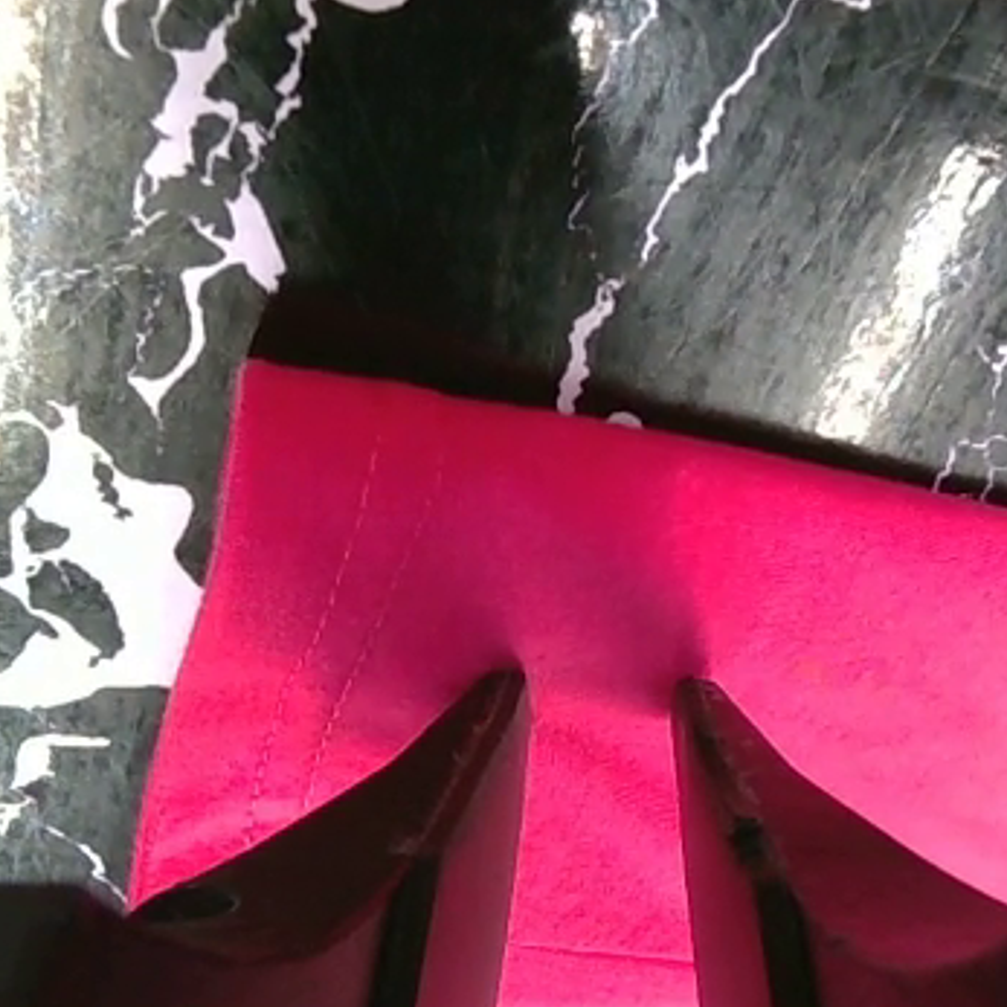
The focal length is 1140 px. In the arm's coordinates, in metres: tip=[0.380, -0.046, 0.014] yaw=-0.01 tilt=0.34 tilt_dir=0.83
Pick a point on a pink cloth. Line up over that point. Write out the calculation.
Pink cloth: at (976, 689)
Where the gripper would land: (585, 681)
Offset right in the picture ≈ 0.058 m
Offset up in the picture ≈ -0.011 m
Picture right, in the arm's axes = (cos(yaw), sin(yaw)) = (cos(-0.01), sin(-0.01)) = (1.000, -0.010)
Picture up, in the arm's axes = (-sin(yaw), cos(yaw)) = (0.010, 1.000)
Move = offset right · picture right + offset up · picture up = 0.058 · (1.000, -0.010) + (-0.011) · (0.010, 1.000) = (0.058, -0.012) m
Goal = tip + move = (0.380, -0.046) + (0.058, -0.012) = (0.438, -0.058) m
Length of the move = √(0.058² + (-0.012)²) = 0.059 m
Lined up before the move (within 0.02 m)? 0.059 ≥ 0.02, so no
